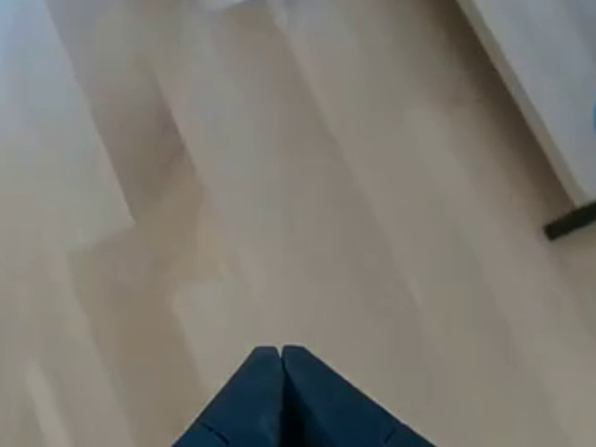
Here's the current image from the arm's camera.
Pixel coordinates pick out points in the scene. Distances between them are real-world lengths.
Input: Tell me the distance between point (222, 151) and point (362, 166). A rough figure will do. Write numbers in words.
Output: Nine centimetres
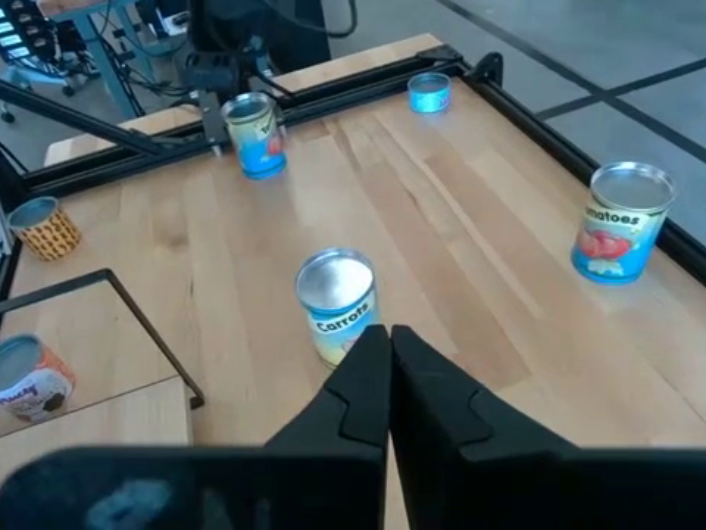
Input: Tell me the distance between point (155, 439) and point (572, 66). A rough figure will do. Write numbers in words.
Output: Two hundred seventy-four centimetres
